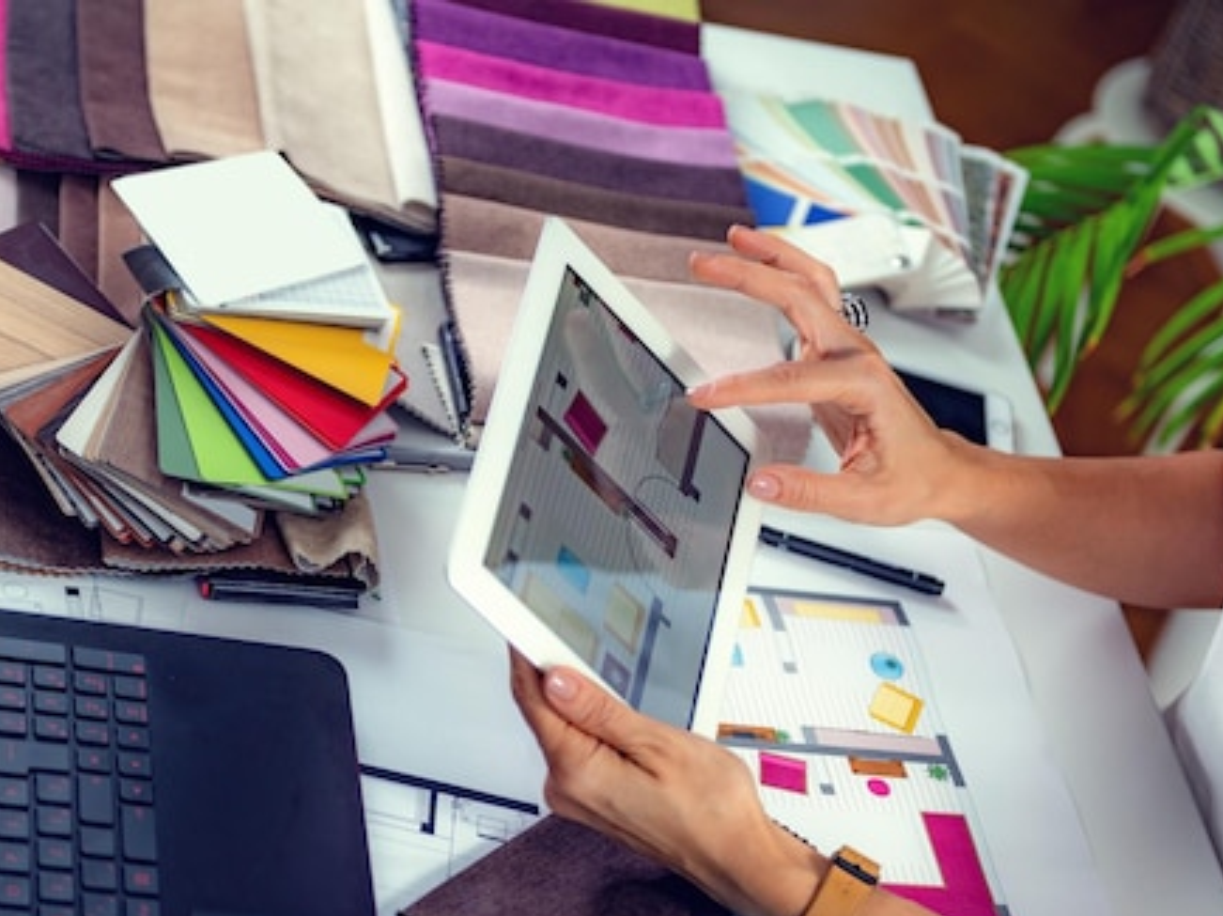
Width-wise, the tablet near (610,497) comes in at 0.14 m.
The true length of the fabric swatch near (581,125), not its pixel size, is 0.19 m.
In this photo, of the fabric swatch near (581,125) and the tablet near (610,497), the one closer to the camera is the tablet.
The range from the camera to the paper swatch book near (880,195) is 1.89 m.
The true width of the black pen near (852,562) is 0.01 m.
In the real world, the longest dimension of the tablet near (610,497) is about 0.23 m.
Of the brown fabric swatch near (570,908) and the black pen near (852,562), nearest the camera position is the brown fabric swatch.
